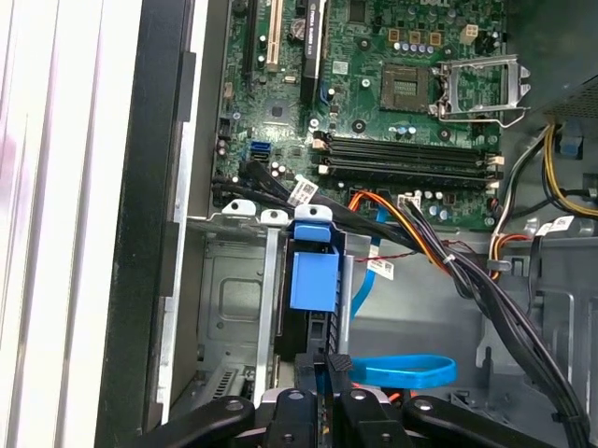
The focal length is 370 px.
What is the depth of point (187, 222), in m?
0.178
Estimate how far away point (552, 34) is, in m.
0.276
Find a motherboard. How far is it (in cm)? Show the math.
Pixel: (334, 84)
Endpoints: (220, 109), (495, 115)
Span in the image = √((495 − 220)² + (115 − 109)²) = 275 px
Real span ≈ 23.5 cm
Depth = focal length × real span / span in the image = 370 × 23.5 / 275 = 31.6 cm
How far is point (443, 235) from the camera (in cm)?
32.0
